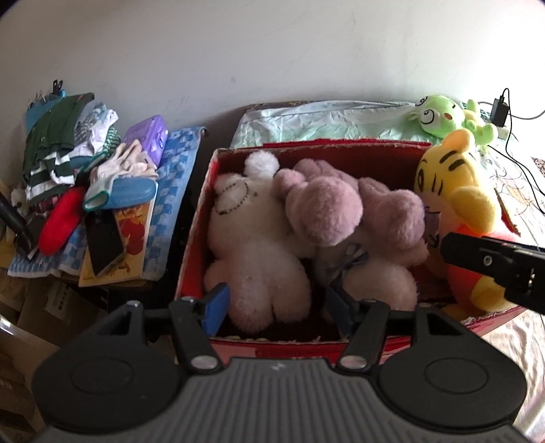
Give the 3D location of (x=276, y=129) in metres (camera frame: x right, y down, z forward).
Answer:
(-0.009, -0.195, 0.479)

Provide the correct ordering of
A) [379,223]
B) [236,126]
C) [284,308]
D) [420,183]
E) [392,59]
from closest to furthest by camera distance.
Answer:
[379,223], [284,308], [420,183], [392,59], [236,126]

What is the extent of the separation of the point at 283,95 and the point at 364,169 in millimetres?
415

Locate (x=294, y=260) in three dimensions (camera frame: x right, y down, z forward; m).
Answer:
(0.010, 0.025, 0.191)

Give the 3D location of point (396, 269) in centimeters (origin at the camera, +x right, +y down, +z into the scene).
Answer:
(7.7, 2.8, 15.6)

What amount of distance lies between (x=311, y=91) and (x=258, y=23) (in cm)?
21.3

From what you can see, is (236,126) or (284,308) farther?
(236,126)

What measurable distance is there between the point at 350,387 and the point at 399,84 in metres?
0.67

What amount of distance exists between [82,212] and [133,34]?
43.6cm

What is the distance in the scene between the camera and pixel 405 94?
528 mm

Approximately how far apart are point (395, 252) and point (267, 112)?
468 mm

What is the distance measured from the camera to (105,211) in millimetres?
378

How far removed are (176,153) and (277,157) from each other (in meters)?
0.34

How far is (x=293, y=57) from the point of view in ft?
1.58

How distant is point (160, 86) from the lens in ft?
1.72

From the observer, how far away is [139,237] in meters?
0.35

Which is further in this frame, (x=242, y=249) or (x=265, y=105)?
(x=265, y=105)

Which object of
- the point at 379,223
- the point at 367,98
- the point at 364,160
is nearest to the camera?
the point at 379,223

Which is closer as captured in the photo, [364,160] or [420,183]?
[420,183]

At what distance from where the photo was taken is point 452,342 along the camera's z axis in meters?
0.06

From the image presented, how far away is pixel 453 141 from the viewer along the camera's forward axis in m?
0.18

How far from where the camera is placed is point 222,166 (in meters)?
0.24

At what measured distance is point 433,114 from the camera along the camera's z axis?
1.290 feet
